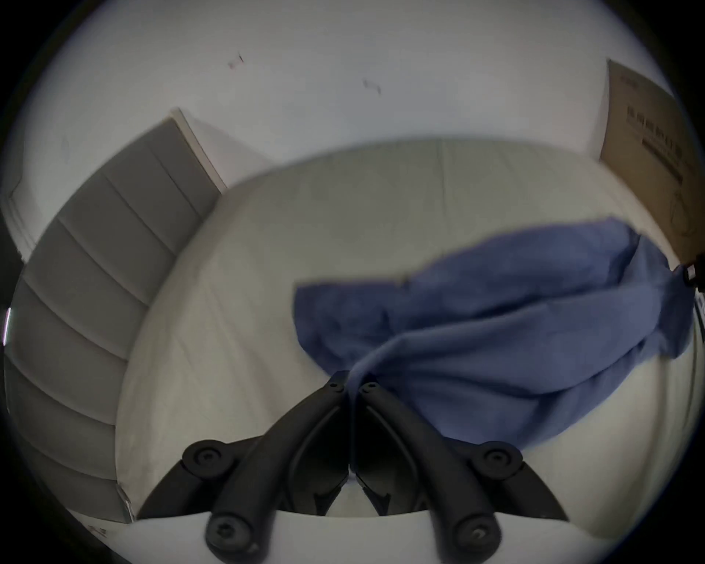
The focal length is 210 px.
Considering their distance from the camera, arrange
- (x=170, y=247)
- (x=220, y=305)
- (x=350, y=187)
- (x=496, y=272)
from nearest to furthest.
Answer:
(x=496, y=272), (x=220, y=305), (x=350, y=187), (x=170, y=247)

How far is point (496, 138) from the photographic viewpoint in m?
0.426

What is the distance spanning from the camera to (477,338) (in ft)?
0.487

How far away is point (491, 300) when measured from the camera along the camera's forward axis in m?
0.166

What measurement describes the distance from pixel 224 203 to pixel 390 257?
550mm

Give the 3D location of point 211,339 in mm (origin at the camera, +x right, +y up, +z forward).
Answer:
(-185, -75, 227)

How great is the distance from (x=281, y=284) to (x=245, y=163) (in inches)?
23.76

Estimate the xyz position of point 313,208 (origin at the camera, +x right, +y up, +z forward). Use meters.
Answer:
(-0.067, 0.130, 0.342)

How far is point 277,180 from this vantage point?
487mm

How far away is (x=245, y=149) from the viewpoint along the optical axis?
544 millimetres

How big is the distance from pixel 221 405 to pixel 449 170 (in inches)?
19.68

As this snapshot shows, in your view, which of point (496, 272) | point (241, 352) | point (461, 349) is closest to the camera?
point (461, 349)

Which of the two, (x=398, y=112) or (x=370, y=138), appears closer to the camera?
(x=398, y=112)

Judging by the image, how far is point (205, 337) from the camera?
232mm

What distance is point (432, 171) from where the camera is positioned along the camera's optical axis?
336mm

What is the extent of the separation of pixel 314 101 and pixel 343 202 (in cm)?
39.5

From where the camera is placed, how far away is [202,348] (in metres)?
0.223

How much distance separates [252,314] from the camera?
234 mm

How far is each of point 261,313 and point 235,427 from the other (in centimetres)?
13.4

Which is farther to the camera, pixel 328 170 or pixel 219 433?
pixel 328 170

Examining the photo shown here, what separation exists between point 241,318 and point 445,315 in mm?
230

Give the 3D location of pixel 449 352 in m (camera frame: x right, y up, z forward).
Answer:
(0.077, -0.055, 0.149)
